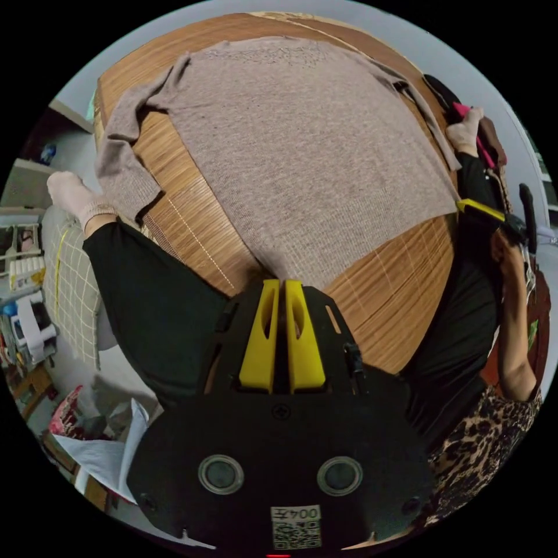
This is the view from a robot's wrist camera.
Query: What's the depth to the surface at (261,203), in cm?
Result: Approx. 23.3 cm.
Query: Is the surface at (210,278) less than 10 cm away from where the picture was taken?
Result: Nope.
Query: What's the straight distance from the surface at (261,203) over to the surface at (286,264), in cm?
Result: Approx. 10.2 cm.
